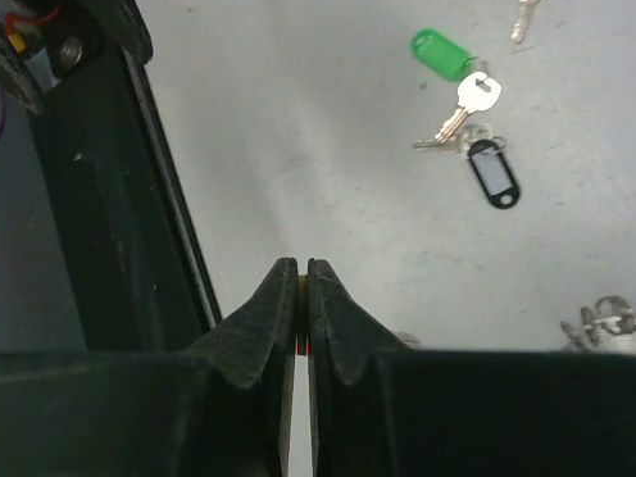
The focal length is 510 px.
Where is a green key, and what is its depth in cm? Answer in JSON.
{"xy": [435, 50], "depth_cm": 35.2}
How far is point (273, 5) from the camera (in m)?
0.414
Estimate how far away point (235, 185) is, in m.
0.420
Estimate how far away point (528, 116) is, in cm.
32.6
